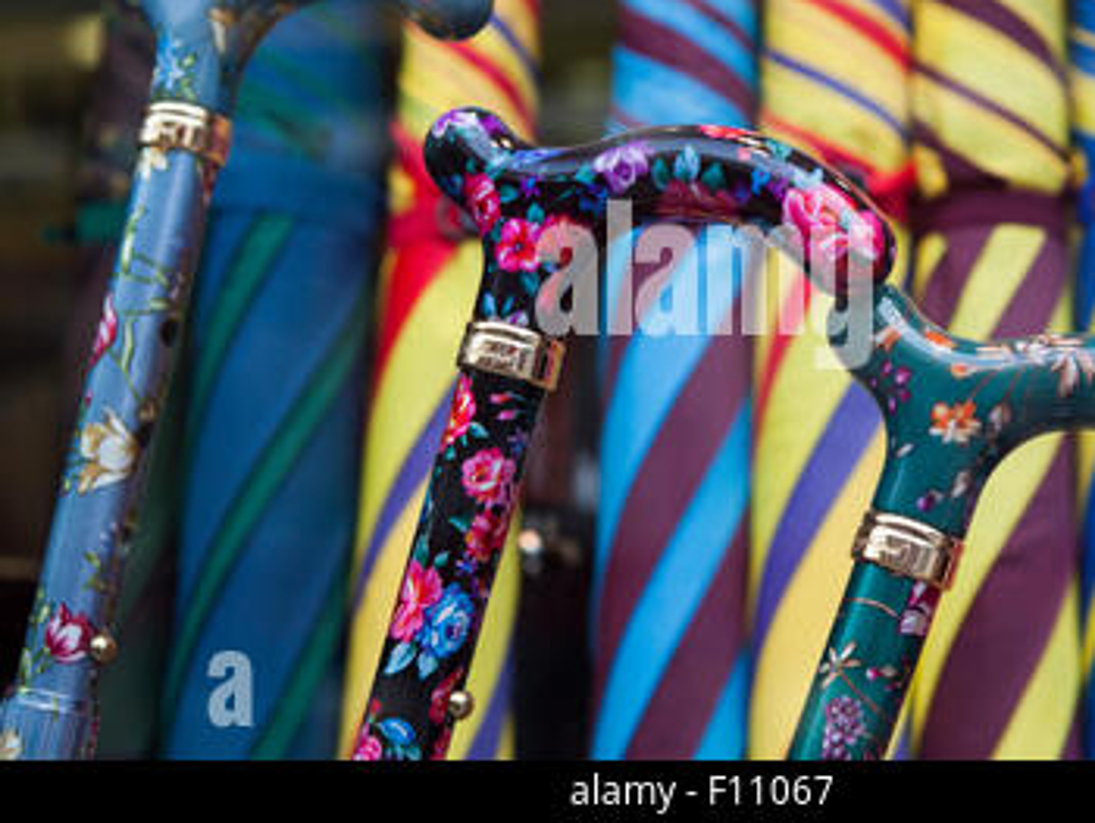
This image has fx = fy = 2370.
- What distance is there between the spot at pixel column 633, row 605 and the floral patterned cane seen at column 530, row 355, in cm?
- About 18 centimetres.
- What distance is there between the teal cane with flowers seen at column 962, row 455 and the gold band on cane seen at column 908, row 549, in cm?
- About 3 centimetres.
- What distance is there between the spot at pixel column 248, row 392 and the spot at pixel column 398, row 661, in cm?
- About 21 centimetres.
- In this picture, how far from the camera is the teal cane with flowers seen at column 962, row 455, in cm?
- About 62 centimetres.
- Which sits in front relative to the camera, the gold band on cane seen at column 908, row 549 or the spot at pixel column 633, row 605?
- The gold band on cane seen at column 908, row 549.
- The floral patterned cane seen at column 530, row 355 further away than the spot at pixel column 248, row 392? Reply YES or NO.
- NO.
